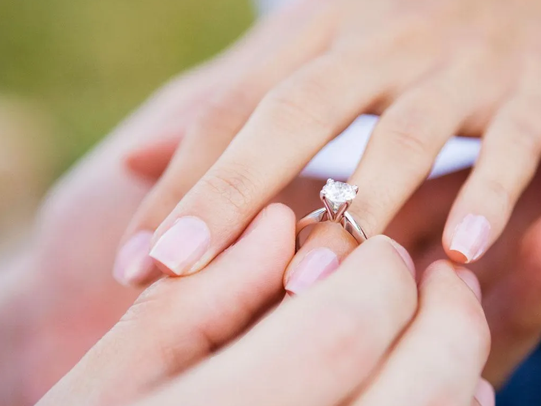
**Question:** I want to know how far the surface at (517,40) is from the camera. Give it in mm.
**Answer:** About 269 mm from the camera.

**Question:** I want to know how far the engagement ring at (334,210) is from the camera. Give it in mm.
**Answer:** About 207 mm from the camera.

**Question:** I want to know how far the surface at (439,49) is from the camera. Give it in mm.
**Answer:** About 262 mm from the camera.

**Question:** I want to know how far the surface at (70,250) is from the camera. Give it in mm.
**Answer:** About 308 mm from the camera.

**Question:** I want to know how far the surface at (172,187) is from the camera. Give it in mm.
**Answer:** About 230 mm from the camera.

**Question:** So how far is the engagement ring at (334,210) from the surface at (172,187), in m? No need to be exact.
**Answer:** Straight line: 0.05 m.

